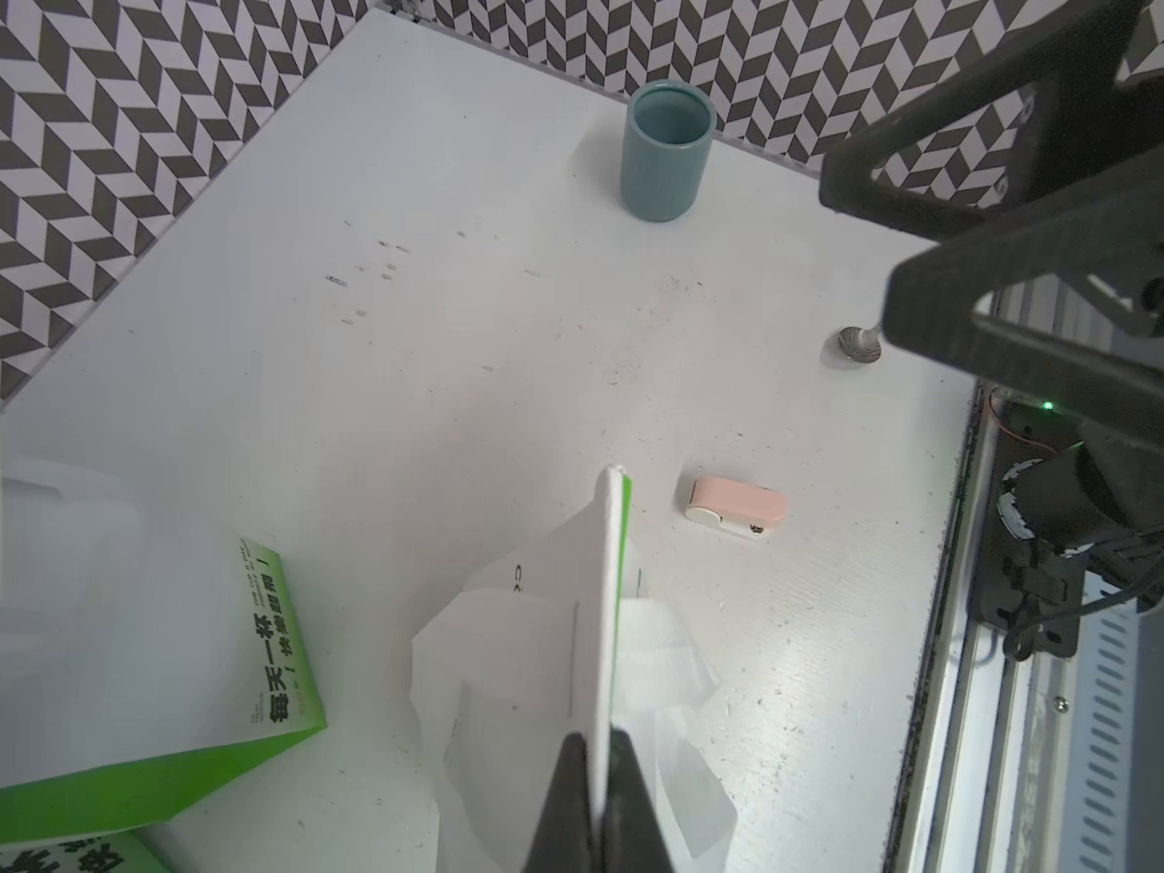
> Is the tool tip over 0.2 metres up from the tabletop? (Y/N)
Y
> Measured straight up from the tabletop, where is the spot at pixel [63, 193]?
approximately 0.055 metres
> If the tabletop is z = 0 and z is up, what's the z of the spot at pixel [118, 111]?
approximately 0.069 metres
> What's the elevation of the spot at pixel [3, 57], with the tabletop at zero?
approximately 0.123 metres
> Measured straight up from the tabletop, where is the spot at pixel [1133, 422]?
approximately 0.277 metres
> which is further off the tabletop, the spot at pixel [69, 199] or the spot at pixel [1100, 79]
the spot at pixel [1100, 79]
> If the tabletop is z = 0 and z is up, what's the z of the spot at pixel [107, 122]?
approximately 0.068 metres
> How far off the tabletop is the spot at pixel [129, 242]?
approximately 0.000 metres
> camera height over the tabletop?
approximately 0.356 metres
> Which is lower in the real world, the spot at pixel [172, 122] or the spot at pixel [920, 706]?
the spot at pixel [920, 706]
